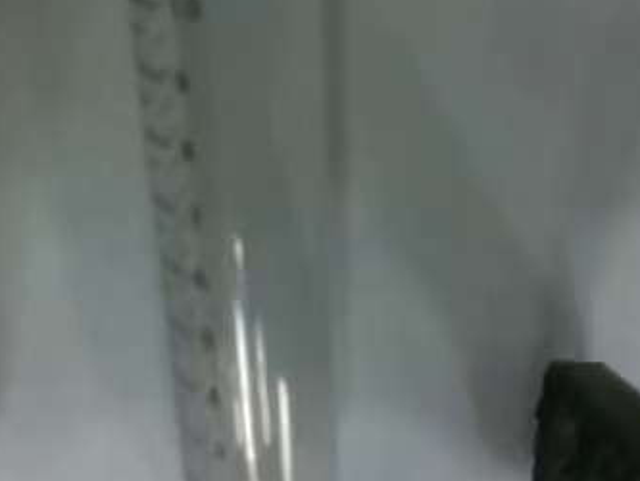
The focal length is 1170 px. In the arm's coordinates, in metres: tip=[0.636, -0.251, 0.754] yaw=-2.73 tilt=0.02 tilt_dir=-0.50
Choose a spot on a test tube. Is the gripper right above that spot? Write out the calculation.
Test tube: at (216, 168)
Where the gripper would land: (231, 391)
Error right in the image ≈ -0.003 m
Error up in the image ≈ 0.026 m
Image right, in the arm's axes = (cos(yaw), sin(yaw)) = (cos(-2.73), sin(-2.73)) = (-0.916, -0.400)
Image up, in the arm's axes = (-sin(yaw), cos(yaw)) = (0.400, -0.916)
Move = error right × image right + error up × image up = -0.003 × (-0.916, -0.400) + 0.026 × (0.400, -0.916) = (0.013, -0.023) m
New position = tip + move = (0.636, -0.251) + (0.013, -0.023) = (0.649, -0.274) m
Length of the move = √(0.013² + (-0.023)²) = 0.026 m
Lined up (within 0.02 m)? 0.026 ≥ 0.02, so no
